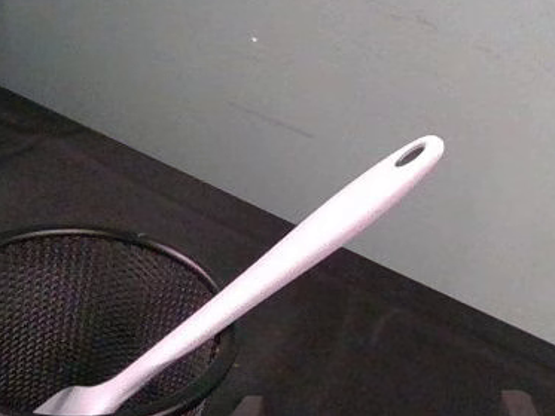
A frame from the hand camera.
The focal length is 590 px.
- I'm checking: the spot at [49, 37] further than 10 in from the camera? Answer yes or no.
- Yes
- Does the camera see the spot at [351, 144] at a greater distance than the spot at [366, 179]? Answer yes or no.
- Yes
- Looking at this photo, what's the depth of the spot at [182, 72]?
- The spot at [182, 72] sits about 31.2 in away.
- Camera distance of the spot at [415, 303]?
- About 15.7 in from the camera.
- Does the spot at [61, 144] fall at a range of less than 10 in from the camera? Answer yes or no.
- No
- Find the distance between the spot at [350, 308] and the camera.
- About 14.9 in.
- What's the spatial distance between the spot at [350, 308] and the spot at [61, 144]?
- I'd say 9.6 in.
